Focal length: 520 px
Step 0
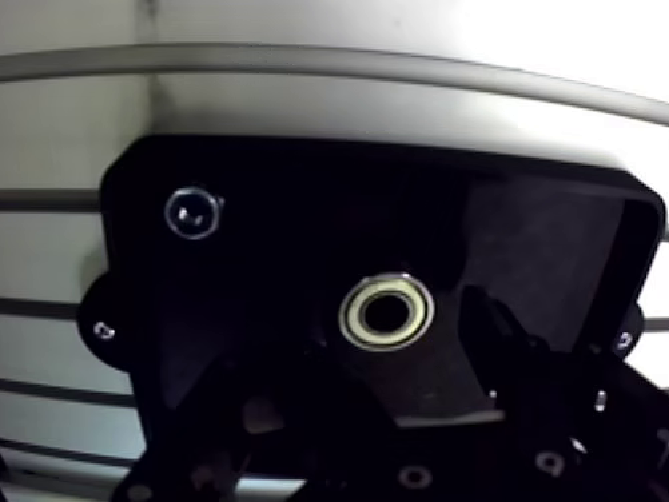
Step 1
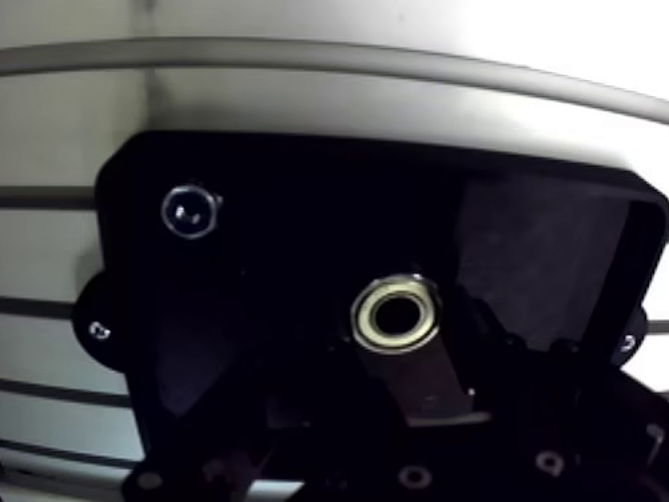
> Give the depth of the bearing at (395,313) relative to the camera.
0.178 m
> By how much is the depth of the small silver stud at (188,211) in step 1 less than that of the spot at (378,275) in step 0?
0.023 m
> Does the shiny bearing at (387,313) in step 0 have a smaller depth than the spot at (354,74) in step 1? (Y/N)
N
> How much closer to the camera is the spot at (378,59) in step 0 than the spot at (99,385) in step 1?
0.049 m
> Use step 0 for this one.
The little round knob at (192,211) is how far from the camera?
0.156 m
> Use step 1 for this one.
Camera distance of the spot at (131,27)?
0.135 m
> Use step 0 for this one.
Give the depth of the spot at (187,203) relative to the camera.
0.154 m
